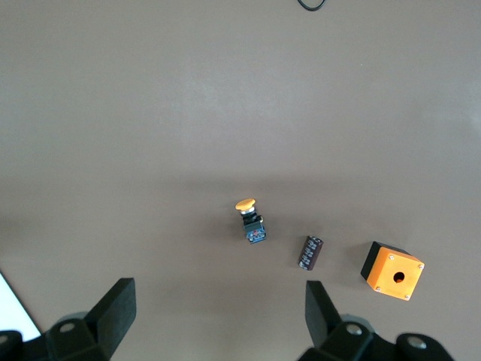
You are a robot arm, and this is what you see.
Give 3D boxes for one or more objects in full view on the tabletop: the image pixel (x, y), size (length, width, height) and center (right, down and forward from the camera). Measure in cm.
- yellow push button switch: [391, 271], [8.5, 8.1, 6.2], [28.8, 16.7, 55.5] cm

